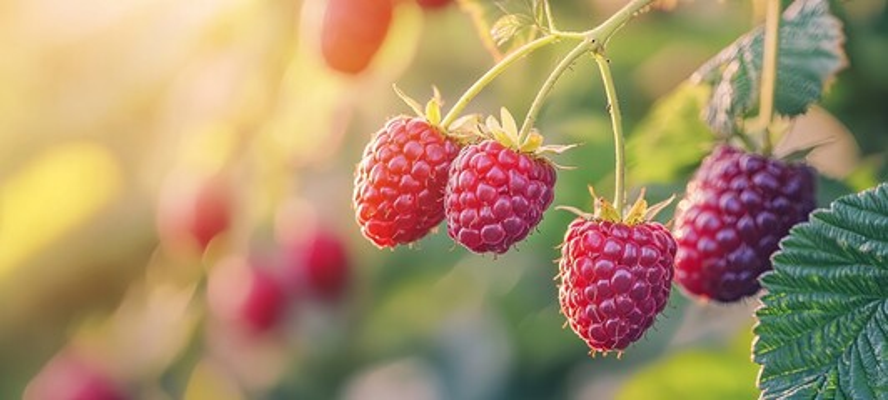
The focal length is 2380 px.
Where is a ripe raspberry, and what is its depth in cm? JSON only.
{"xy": [736, 220], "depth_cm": 36.3}
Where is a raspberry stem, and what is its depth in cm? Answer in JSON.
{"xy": [616, 132], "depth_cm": 32.8}
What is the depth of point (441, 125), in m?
0.350
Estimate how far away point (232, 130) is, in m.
0.513
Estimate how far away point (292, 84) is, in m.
0.508
